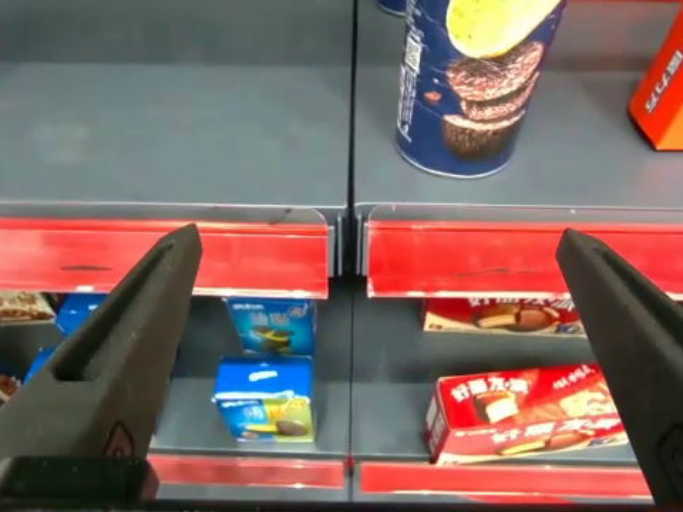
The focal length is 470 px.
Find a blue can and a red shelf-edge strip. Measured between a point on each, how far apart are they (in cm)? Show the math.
Blue can: pixel (480, 41), depth ≈ 19.0 cm
Red shelf-edge strip: pixel (188, 470), depth ≈ 53.4 cm
Difference across the image ≈ 41.2 cm
Depth difference = 53.4 - 19.0 = 34.4 cm
Straight-line distance = sqrt(difference across the image^2 + depth difference^2) = sqrt(41.2^2 + 34.4^2) = 53.7 cm
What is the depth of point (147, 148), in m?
0.263
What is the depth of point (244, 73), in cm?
31.0
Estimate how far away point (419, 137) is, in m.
0.237
